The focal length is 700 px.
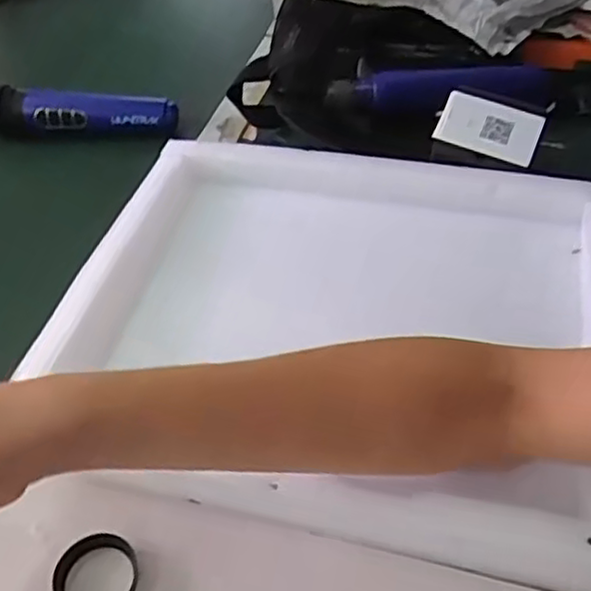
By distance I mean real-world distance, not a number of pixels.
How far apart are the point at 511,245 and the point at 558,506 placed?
219 mm

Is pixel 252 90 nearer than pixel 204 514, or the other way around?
pixel 204 514

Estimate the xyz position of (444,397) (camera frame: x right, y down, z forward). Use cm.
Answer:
(7.4, 5.0, 35.1)

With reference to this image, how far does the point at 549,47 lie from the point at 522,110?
0.14 metres

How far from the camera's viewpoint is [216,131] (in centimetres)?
67.3

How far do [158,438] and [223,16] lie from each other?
0.93m

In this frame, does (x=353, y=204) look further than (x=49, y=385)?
Yes

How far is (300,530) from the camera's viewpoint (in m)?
0.40

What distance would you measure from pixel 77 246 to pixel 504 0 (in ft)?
1.49

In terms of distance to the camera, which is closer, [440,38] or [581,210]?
[581,210]

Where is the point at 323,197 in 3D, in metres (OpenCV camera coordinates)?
(0.022, -0.078, 0.552)

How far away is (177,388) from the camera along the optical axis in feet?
1.04

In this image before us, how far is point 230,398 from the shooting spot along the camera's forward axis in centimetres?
32.4

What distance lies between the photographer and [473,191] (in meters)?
0.54

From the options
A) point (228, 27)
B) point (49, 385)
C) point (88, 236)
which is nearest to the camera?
point (49, 385)

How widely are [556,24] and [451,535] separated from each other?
1.711 feet

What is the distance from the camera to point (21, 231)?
2.062 feet

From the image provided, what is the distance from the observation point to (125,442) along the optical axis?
0.31 meters

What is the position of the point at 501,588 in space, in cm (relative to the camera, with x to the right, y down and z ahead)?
(10.8, 15.3, 37.6)

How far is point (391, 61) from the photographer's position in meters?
0.69

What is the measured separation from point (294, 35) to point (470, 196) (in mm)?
236

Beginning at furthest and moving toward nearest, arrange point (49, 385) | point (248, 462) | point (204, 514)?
point (204, 514), point (248, 462), point (49, 385)

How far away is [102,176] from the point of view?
0.68m
